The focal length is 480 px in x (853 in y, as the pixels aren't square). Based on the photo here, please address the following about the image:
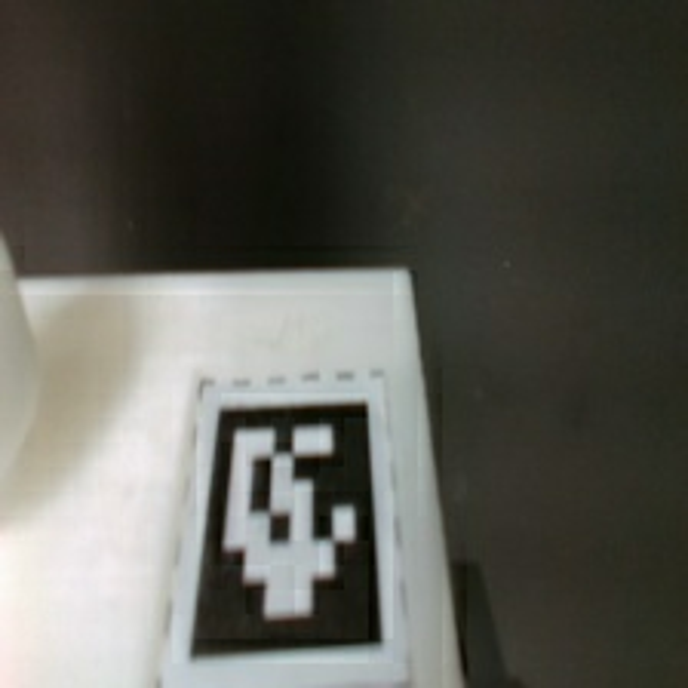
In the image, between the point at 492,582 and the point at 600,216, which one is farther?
the point at 492,582

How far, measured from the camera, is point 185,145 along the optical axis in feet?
0.396

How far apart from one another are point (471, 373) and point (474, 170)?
0.126 ft

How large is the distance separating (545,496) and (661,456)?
3.7 cm

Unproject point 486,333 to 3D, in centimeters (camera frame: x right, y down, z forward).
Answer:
(4.0, -0.1, 14.0)

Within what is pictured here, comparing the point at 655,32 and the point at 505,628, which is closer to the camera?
the point at 655,32

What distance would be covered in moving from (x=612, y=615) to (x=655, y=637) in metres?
0.022

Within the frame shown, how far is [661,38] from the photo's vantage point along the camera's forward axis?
11.0 centimetres

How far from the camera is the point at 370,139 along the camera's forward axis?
120 mm

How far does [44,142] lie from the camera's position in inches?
4.75

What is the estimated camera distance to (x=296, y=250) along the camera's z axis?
0.430ft

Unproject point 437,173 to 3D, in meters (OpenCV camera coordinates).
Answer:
(0.022, -0.024, 0.123)

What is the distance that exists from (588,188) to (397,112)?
5.0 cm

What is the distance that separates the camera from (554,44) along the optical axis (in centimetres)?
11.1

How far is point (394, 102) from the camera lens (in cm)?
11.6

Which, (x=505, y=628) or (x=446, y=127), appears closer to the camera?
(x=446, y=127)

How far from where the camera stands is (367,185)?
12.4 cm
